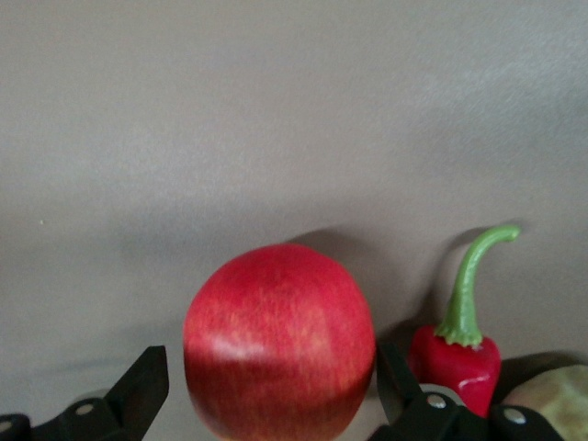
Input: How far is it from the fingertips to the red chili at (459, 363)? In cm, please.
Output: I'd put it at 7.9cm.
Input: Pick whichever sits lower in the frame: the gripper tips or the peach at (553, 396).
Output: In the frame, the peach at (553, 396) appears lower than the gripper tips.
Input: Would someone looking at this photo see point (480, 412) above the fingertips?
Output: No.
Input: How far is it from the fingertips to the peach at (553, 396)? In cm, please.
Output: I'd put it at 11.5cm.
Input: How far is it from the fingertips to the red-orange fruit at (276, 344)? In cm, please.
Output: I'd put it at 5.3cm.
